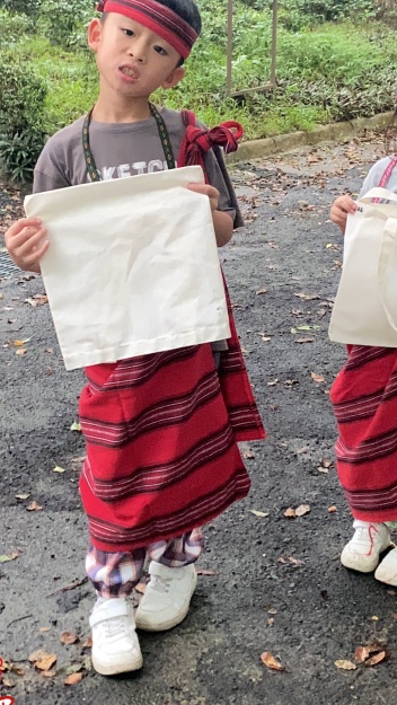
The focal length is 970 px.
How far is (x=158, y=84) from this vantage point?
2.34 m

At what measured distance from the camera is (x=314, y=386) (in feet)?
14.3

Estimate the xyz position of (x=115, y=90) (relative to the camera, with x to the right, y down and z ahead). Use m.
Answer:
(-0.20, -0.64, 2.32)

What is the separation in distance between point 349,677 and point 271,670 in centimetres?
21

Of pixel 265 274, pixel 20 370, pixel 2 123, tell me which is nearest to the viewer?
pixel 20 370

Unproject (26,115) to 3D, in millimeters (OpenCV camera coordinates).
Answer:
(-1405, -1934, 7804)

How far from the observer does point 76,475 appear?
11.9ft

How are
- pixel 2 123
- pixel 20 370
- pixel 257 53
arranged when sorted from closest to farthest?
1. pixel 20 370
2. pixel 2 123
3. pixel 257 53

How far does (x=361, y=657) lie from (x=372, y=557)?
0.40 meters

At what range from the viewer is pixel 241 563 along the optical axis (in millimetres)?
3137

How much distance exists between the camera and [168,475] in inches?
99.1

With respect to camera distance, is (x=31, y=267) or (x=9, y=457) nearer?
(x=31, y=267)

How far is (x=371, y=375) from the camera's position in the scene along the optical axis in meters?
2.75

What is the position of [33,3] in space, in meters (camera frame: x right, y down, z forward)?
(-2.20, -4.62, 12.57)

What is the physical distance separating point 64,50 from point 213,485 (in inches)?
372

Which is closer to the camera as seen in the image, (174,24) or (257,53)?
(174,24)

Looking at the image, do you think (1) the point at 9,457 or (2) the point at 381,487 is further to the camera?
(1) the point at 9,457

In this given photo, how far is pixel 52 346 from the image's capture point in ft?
15.6

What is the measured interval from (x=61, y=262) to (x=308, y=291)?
3.43 m

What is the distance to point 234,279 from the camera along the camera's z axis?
5.71 m

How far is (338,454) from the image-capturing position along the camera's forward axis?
287cm

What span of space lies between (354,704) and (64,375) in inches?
90.8

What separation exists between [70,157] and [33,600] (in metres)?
1.34
